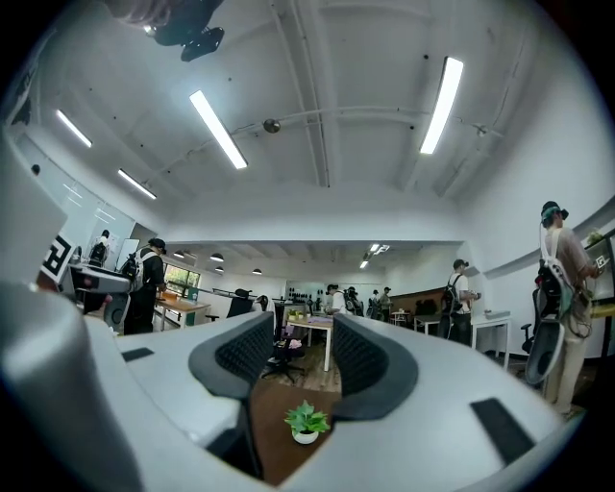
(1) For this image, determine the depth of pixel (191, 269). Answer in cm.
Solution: About 559.6 centimetres
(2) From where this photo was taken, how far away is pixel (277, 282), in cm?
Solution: About 544.6 centimetres
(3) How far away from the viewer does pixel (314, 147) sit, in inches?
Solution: About 86.3 inches
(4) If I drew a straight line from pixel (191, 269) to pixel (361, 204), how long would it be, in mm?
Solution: About 7226 millimetres
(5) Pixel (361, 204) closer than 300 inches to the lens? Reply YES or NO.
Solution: YES
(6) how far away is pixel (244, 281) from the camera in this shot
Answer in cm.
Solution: About 565.1 centimetres
